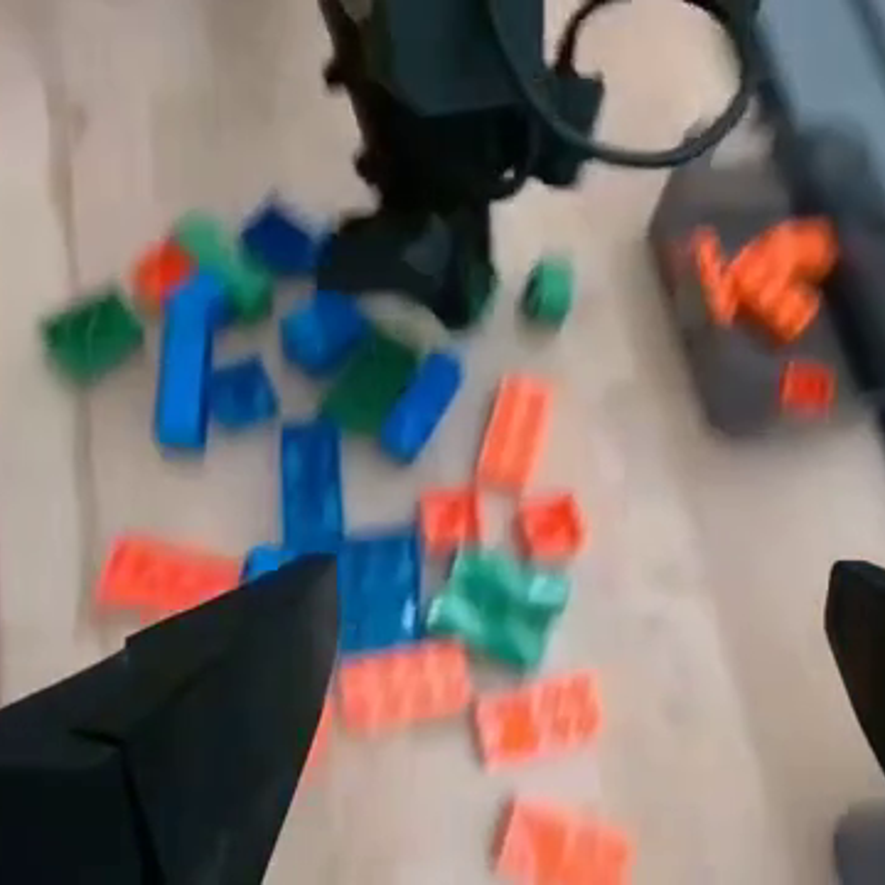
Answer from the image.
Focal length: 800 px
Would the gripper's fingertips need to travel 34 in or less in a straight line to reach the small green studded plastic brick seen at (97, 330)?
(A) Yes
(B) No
(A) Yes
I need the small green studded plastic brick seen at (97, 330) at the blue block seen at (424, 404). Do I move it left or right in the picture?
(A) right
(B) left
(A) right
